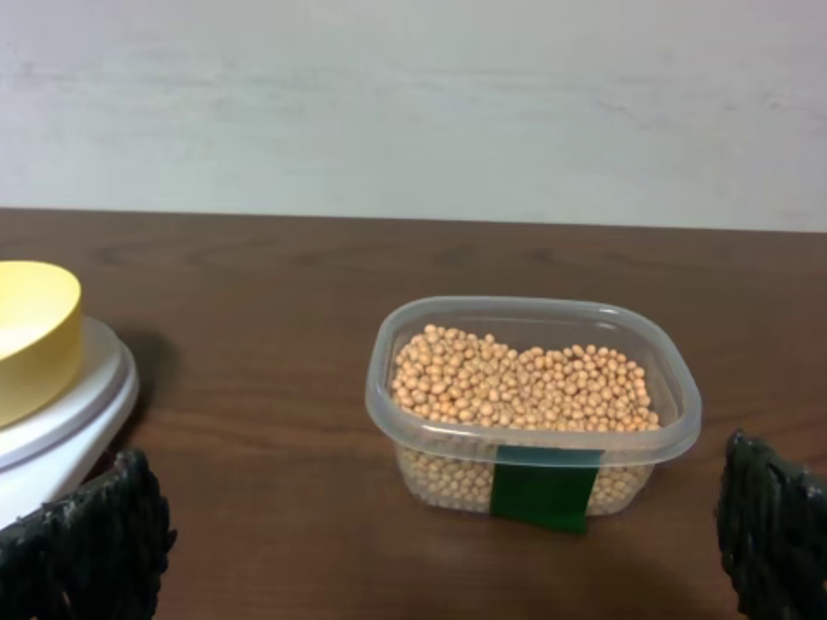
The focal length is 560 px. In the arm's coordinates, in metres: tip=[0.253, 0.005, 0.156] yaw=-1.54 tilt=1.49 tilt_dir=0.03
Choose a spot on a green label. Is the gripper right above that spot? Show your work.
Green label: pixel (540, 493)
Where the gripper would land: below the picture
Error right in the picture ≈ 0.054 m
Error up in the picture ≈ 0.127 m
Picture right, in the arm's axes = (cos(yaw), sin(yaw)) = (cos(-1.54), sin(-1.54)) = (0.031, -1.000)
Picture up, in the arm's axes = (-sin(yaw), cos(yaw)) = (1.000, 0.031)
Move = error right * picture right + error up * picture up = 0.054 * (0.031, -1.000) + 0.127 * (1.000, 0.031) = (0.129, -0.050) m
Goal = tip + move = (0.253, 0.005) + (0.129, -0.050) = (0.382, -0.045) m
Distance to move = sqrt(0.129^2 + (-0.050)^2) = 0.138 m
Lined up (within 0.02 m)? 0.138 >= 0.02, so no
